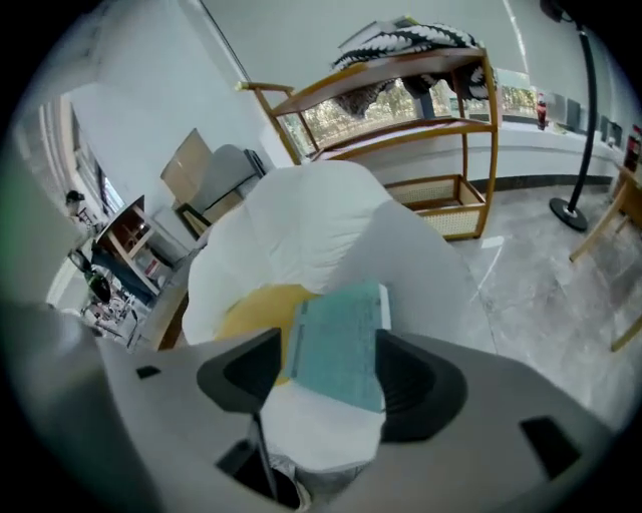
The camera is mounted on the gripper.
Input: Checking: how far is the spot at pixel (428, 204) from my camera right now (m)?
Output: 0.706 meters
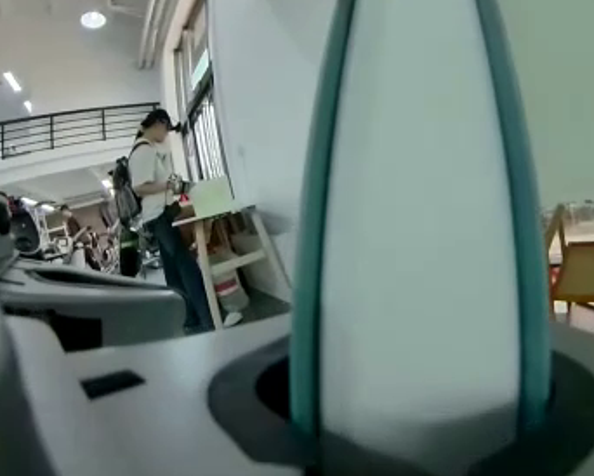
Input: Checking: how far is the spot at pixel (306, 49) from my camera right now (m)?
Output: 1.283 meters
